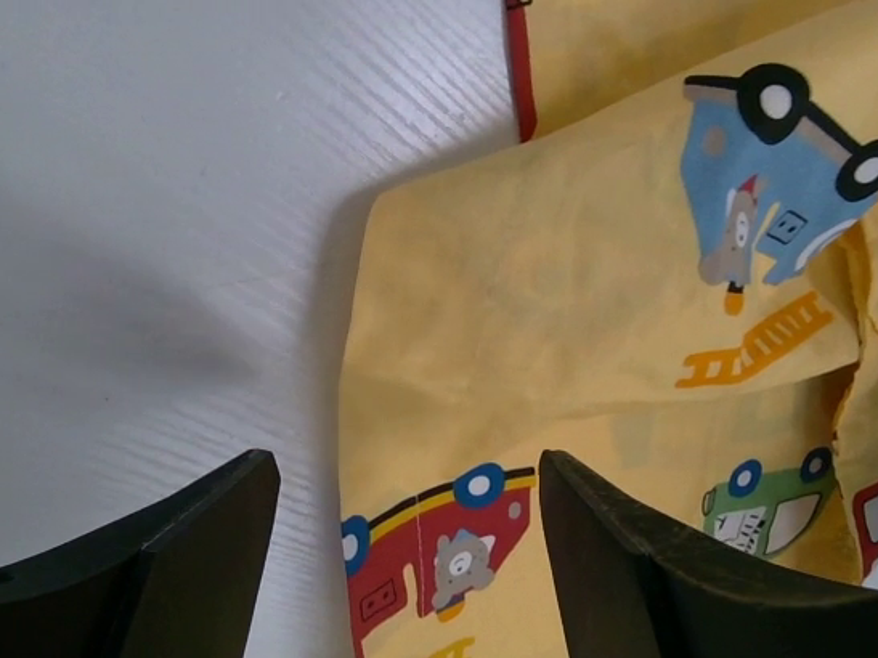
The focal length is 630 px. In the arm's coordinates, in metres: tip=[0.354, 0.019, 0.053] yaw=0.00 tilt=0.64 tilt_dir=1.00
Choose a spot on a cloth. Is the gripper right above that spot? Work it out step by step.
Cloth: pixel (678, 289)
Going straight down, the gripper lands at: (377, 430)
Gap right in the image: about 0.075 m
Gap up in the image: about 0.036 m
Image right, in the arm's axes = (cos(yaw), sin(yaw)) = (cos(0.00), sin(0.00)) = (1.000, 0.000)
Image up, in the arm's axes = (-sin(yaw), cos(yaw)) = (0.000, 1.000)
Move = gap right * image right + gap up * image up = 0.075 * (1.000, 0.000) + 0.036 * (0.000, 1.000) = (0.075, 0.036) m
Target = tip + move = (0.354, 0.019) + (0.075, 0.036) = (0.429, 0.055) m
Length of the move = sqrt(0.075^2 + 0.036^2) = 0.083 m
Lined up (within 0.02 m)? 0.083 >= 0.02, so no
